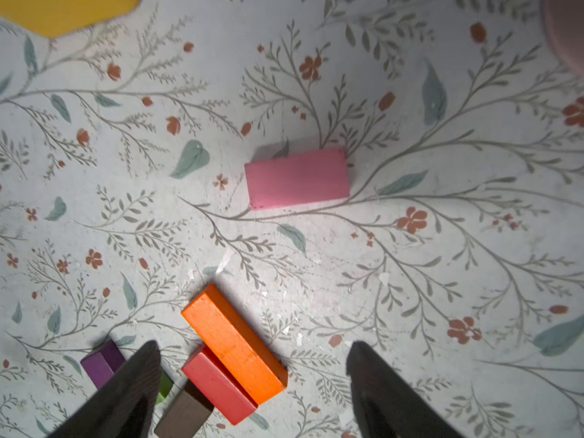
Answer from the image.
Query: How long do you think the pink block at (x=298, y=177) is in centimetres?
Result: about 6.0 cm
